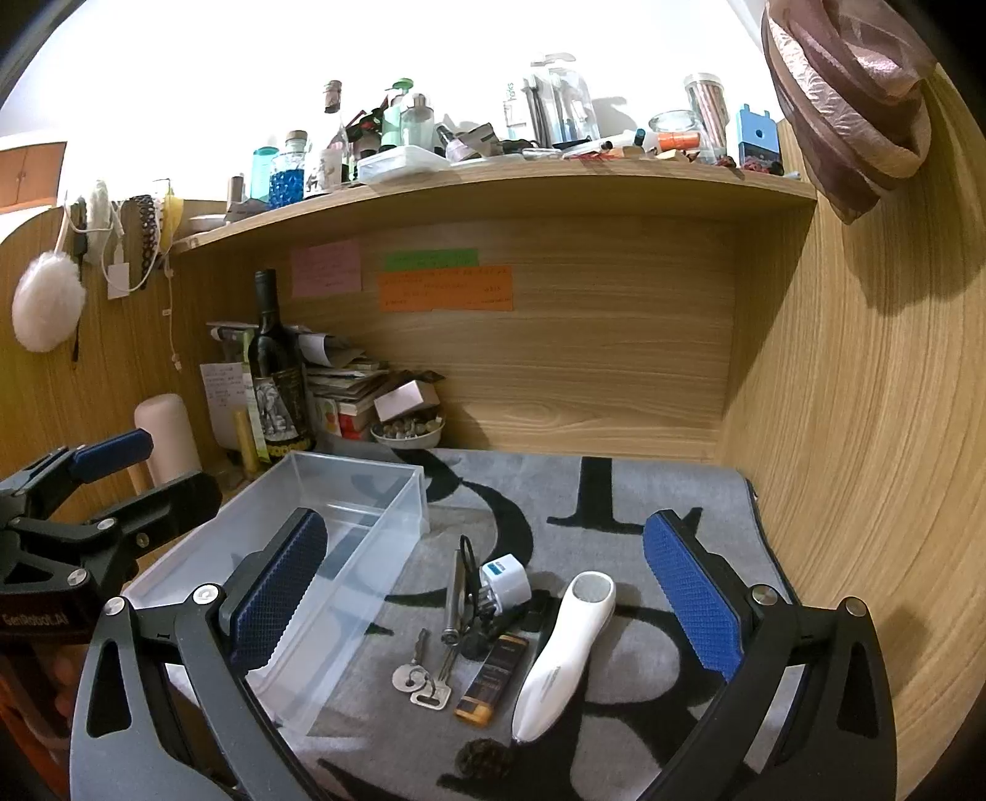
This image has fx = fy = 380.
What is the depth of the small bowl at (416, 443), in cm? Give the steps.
True size ≈ 8.8 cm
Opposite edges: (379, 442), (441, 434)
Size in the image = √((441 − 379)² + (442 − 434)²) = 63 px
Depth = focal length × true size / size in the image = 380 × 8.8 / 63 = 53.1 cm
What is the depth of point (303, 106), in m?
0.47
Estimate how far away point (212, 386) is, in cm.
49.9
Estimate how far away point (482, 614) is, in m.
0.27
